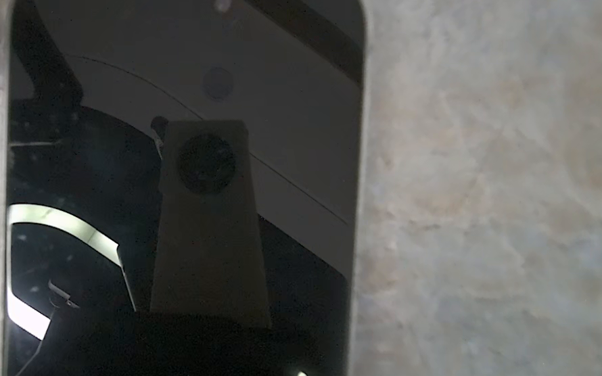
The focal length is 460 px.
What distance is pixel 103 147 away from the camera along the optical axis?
3.16 inches

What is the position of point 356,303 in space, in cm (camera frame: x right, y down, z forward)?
(1.0, 2.3, 10.5)

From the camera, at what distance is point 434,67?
10.7 centimetres

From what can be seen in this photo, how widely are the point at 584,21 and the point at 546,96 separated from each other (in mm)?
15

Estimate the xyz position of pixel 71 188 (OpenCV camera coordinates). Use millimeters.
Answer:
(-44, 0, 79)

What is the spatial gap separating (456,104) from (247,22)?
0.048 metres

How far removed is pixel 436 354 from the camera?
0.107 meters

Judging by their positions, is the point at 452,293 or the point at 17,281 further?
the point at 452,293

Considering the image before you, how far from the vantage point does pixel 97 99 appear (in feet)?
0.264

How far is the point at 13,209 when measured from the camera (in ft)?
0.254

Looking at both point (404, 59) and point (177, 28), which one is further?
point (404, 59)

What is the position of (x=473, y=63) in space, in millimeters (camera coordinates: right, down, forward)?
(33, -24, 108)

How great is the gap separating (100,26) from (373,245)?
71 mm

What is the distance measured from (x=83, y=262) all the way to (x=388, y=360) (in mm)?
67

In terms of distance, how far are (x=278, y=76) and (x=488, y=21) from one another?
48 millimetres

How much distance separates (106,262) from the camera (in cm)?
8.0

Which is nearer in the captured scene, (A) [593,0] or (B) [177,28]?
(B) [177,28]

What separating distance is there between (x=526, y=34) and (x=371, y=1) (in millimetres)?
31

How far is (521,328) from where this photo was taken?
10.9 centimetres

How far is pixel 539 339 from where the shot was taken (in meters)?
0.110

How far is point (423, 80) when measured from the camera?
107 mm
